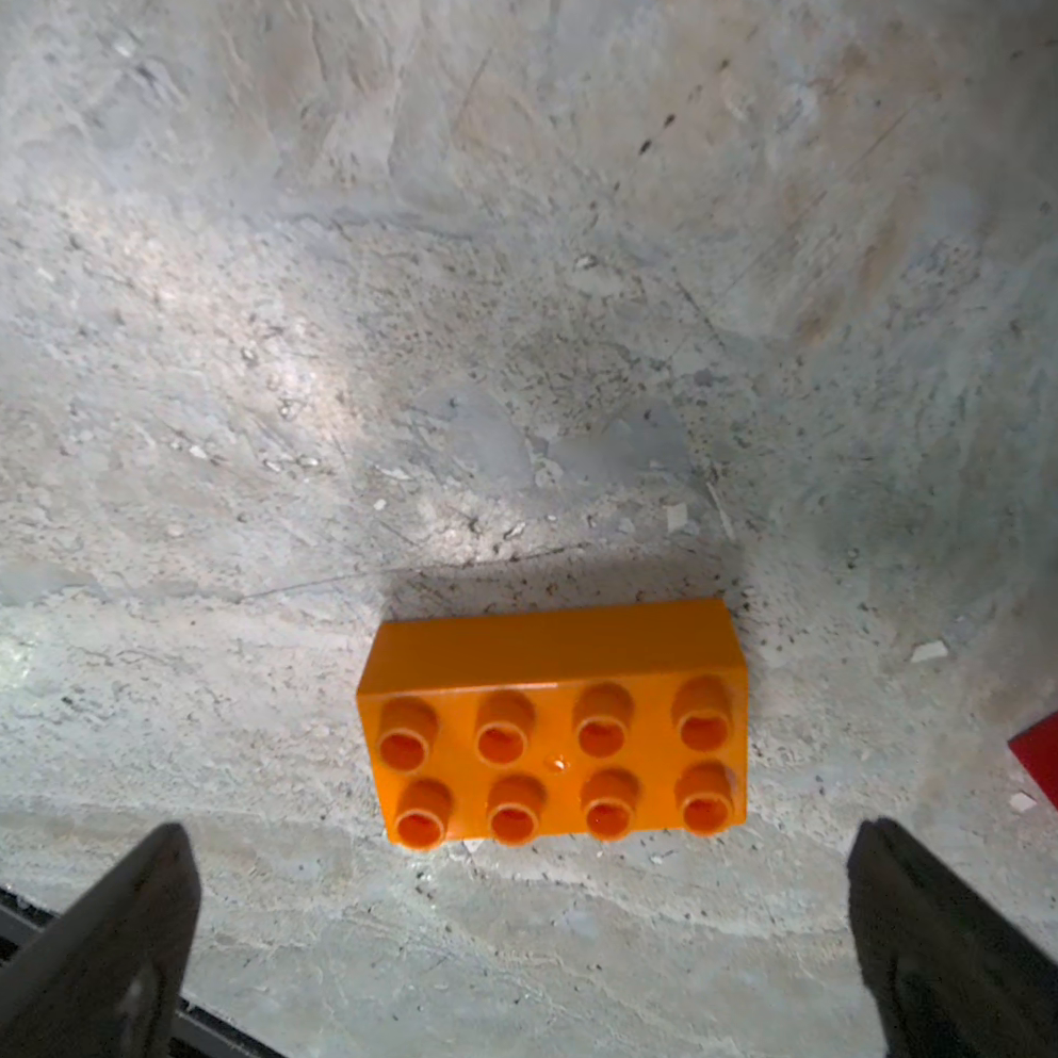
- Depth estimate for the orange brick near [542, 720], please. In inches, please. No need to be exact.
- Roughly 5 in
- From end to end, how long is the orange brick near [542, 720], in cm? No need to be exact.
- Roughly 6 cm
